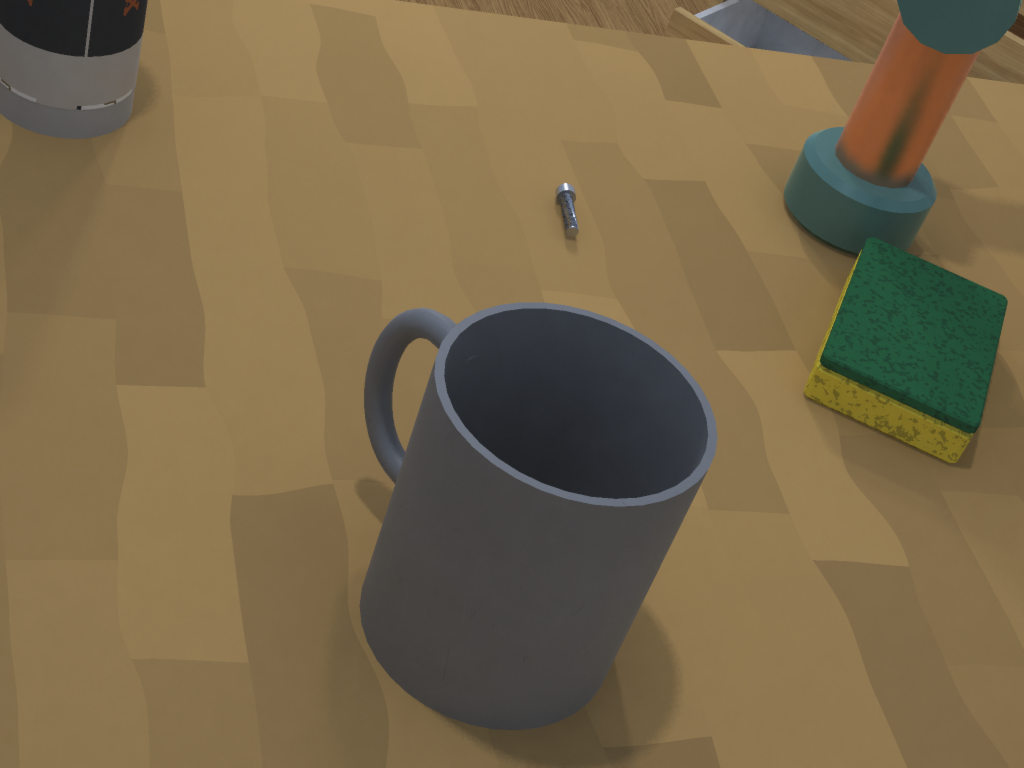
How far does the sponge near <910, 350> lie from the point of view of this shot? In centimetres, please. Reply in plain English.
About 70.3 cm.
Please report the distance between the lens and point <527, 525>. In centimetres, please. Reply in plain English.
It's 46.1 cm away.
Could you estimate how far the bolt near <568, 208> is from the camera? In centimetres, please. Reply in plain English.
74.5 cm.
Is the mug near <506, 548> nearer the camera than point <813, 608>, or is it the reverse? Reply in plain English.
The mug near <506, 548> is closest.
